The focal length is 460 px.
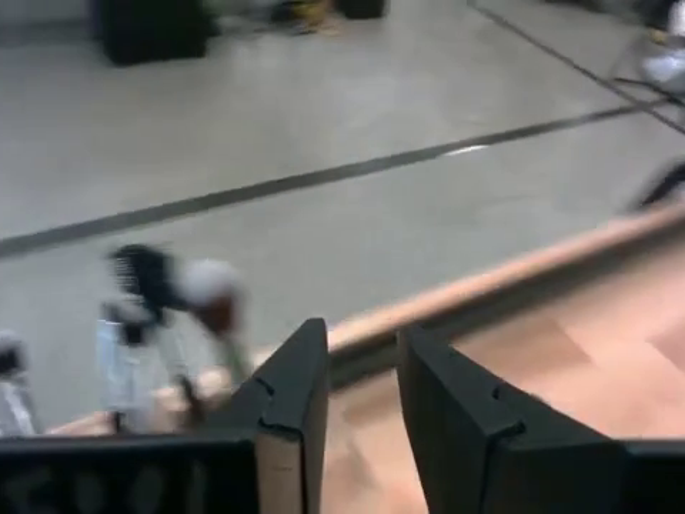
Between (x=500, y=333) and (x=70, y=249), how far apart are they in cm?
136.6

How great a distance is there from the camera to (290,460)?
53 mm

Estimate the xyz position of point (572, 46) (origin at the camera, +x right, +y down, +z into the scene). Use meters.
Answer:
(1.470, -1.347, 2.997)

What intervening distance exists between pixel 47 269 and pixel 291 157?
918mm

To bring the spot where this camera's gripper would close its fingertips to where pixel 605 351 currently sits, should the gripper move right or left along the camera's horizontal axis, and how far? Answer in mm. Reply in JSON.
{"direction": "right", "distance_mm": 171}

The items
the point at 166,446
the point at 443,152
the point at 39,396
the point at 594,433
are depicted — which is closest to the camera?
the point at 166,446

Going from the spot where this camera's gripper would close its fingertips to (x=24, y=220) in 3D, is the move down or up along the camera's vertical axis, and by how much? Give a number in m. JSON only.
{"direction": "up", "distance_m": 0.132}

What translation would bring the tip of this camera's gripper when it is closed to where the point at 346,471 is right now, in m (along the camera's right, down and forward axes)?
(-0.005, 0.089, 0.124)

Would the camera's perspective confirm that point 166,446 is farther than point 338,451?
No

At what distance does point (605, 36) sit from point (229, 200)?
3034 millimetres

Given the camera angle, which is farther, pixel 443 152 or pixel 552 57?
pixel 552 57

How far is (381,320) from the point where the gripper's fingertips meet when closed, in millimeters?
181

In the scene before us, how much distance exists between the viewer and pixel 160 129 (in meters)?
1.782

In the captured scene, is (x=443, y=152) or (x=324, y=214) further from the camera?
(x=443, y=152)

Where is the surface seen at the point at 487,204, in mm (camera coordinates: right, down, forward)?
(539, -195, 1749)

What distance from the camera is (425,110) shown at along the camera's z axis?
2.171 meters

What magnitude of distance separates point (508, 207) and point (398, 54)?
125.6cm

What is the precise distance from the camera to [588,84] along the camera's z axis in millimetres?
2631

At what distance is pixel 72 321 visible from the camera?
1173 millimetres

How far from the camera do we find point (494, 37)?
291.9cm

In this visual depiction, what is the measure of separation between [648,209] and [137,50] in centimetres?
222.1

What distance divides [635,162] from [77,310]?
2303 millimetres

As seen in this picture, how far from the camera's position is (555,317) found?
328 mm

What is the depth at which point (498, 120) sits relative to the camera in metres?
2.211

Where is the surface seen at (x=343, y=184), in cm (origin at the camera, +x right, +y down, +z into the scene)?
(0.0, -26.5, 170.9)

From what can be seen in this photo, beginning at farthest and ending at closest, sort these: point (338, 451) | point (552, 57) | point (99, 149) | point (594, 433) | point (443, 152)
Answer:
point (552, 57), point (443, 152), point (99, 149), point (338, 451), point (594, 433)

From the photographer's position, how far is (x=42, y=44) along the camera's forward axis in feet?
6.852
